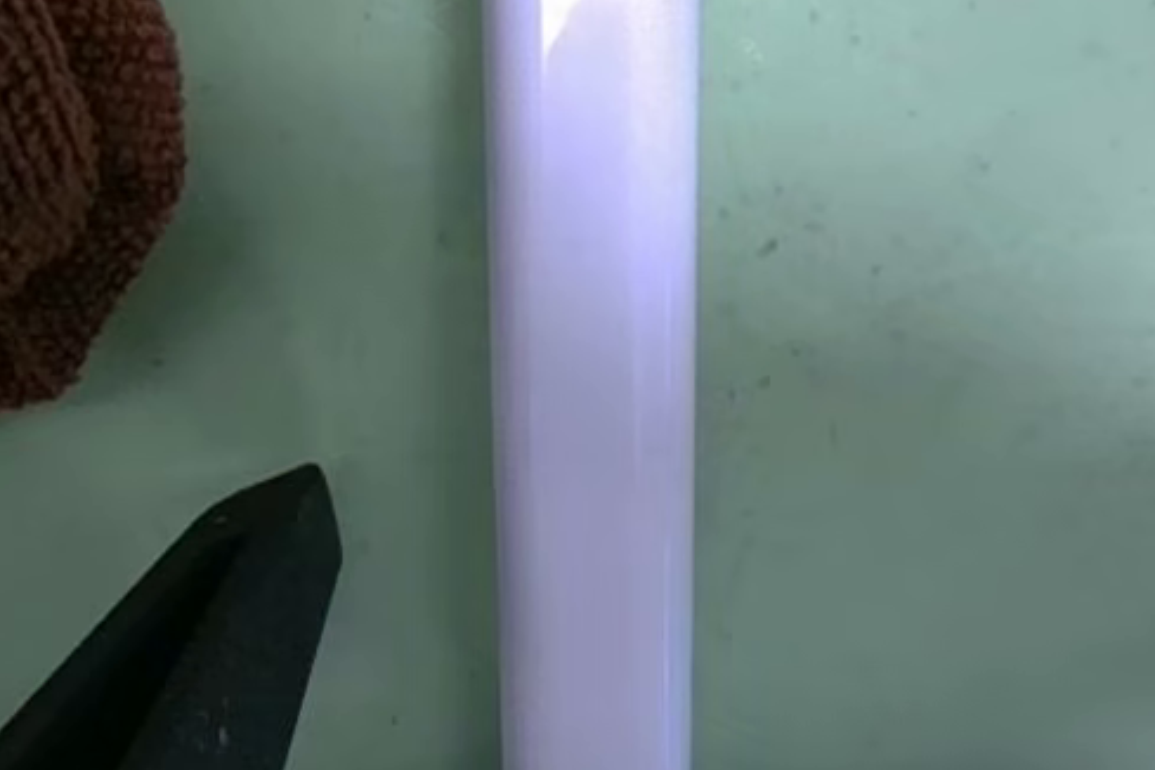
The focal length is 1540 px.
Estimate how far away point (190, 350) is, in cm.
12.5
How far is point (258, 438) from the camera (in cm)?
12.7
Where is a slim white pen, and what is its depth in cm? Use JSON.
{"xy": [594, 445], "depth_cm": 11.6}
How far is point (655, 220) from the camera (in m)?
0.113
